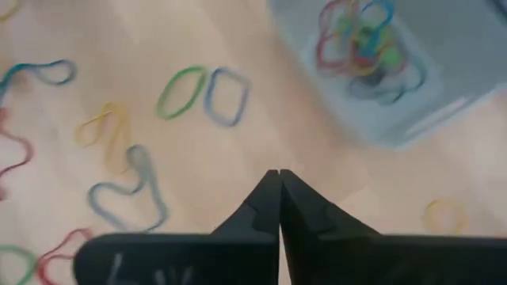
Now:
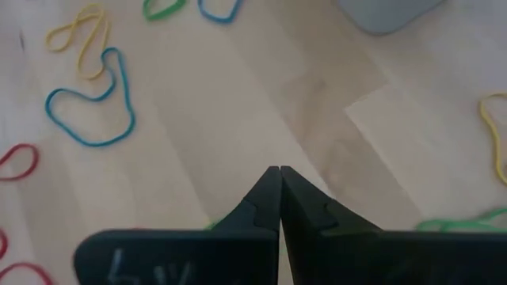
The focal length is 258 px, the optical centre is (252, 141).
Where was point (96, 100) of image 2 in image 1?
[129, 193]
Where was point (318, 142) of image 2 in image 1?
hidden
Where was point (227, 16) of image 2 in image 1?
[232, 121]
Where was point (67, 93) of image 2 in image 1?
[105, 189]
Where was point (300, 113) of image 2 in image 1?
hidden
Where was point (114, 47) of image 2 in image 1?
[139, 145]
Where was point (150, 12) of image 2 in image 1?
[164, 113]
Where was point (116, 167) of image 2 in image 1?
hidden
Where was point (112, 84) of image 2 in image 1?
[141, 180]
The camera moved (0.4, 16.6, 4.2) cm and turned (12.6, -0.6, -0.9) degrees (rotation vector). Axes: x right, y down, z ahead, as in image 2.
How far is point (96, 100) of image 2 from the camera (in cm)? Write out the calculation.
Same point in image 1: (129, 193)
Lens distortion: small
Without the rotation = (129, 193) rotated by (-12.6, 0.6, 0.9) degrees = (122, 253)
Disparity in y = 253 - 100 = 153 px
Pixels from centre = 253 - 141 = 112 px
Depth = (focal length * move down - pixels from centre * move ahead) / disparity = (258 * 16.6 - 112 * 4.2) / 153 = (4282.8 - 470.4) / 153 = 3812.4 / 153 = 24.9 cm
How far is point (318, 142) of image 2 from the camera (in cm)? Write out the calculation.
Same point in image 1: hidden, so can't triangulate
Estimated depth: about 21.1 cm
